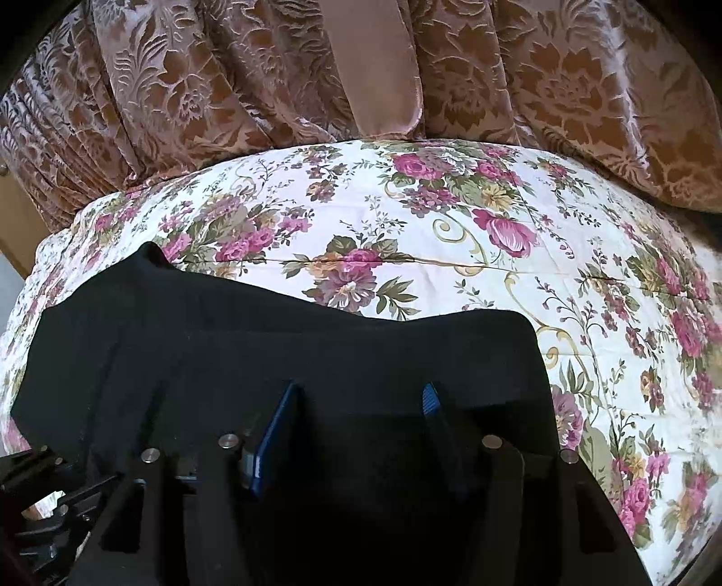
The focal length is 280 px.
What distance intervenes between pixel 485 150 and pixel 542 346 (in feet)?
1.03

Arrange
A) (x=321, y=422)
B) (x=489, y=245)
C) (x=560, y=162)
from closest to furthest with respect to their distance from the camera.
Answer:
1. (x=321, y=422)
2. (x=489, y=245)
3. (x=560, y=162)

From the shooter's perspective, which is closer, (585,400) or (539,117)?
(585,400)

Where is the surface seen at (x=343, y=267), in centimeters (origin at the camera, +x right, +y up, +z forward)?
(-1.2, 3.5, 21.2)

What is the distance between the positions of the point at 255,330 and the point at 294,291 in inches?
2.57

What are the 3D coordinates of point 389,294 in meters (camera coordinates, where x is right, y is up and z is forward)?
(0.021, 0.014, 0.194)

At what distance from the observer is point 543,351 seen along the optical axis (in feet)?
0.52

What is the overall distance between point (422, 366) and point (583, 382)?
0.13 meters

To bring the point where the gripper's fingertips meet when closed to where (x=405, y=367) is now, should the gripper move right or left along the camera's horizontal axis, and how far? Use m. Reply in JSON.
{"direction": "right", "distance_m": 0.020}

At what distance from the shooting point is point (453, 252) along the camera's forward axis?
0.21m

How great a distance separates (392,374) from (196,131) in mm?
494

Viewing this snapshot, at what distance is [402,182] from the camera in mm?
276

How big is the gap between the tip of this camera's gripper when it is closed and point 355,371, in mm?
13

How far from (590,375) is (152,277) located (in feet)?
1.10

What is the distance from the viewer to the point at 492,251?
0.698ft

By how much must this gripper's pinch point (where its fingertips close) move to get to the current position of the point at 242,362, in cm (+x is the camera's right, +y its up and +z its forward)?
(-6.0, 1.2, 0.1)

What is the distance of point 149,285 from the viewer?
0.17m

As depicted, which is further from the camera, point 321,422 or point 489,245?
point 489,245

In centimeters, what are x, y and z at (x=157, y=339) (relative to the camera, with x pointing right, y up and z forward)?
(-12.9, -1.6, 14.3)

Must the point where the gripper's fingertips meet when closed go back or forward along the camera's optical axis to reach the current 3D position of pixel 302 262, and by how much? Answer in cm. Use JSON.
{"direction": "forward", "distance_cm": 9.2}

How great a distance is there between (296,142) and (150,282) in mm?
367

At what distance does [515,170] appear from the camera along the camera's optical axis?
0.943 feet

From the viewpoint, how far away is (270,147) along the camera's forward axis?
41.3 cm

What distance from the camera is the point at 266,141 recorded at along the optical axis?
0.40m

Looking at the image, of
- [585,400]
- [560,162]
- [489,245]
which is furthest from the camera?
[560,162]

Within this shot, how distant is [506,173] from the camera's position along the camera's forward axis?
0.28 metres

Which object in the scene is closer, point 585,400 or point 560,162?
point 585,400
